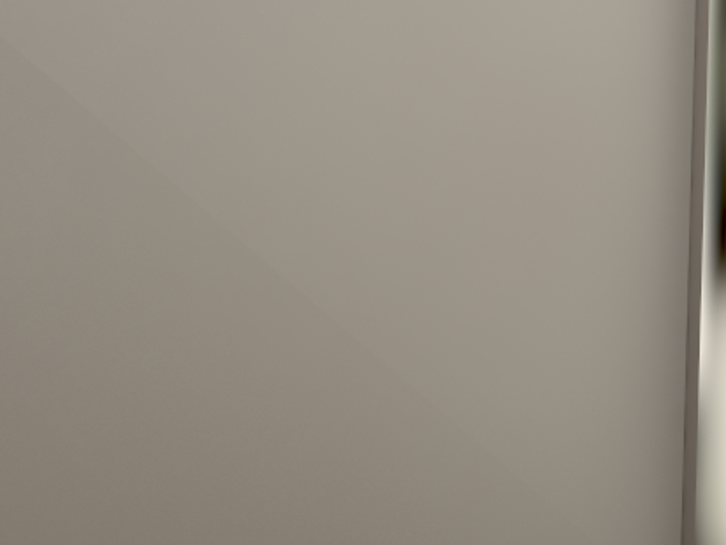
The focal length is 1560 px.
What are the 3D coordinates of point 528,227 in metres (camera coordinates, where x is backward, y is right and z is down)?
(-4.49, 0.46, -0.13)

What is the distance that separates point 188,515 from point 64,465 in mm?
381

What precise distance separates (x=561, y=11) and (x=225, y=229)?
1122 millimetres

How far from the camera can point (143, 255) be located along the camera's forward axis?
4332mm

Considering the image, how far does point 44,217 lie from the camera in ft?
14.0

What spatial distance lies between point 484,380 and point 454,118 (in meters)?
0.74

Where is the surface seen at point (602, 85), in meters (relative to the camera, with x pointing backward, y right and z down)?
(-4.50, 0.66, -0.53)

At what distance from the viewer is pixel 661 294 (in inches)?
180

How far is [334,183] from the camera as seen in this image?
4402 millimetres

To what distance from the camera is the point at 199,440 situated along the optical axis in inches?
173

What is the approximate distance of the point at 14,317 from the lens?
428cm

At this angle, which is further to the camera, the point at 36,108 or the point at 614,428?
the point at 614,428

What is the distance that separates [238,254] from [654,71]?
1.28 meters

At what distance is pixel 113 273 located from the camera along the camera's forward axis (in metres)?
4.32

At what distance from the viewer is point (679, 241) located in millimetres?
4563

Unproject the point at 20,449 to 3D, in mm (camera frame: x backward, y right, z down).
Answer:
(-4304, -959, 498)

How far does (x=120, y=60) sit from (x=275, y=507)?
4.37 feet

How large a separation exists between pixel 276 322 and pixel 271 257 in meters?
0.18

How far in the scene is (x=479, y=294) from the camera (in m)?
4.48
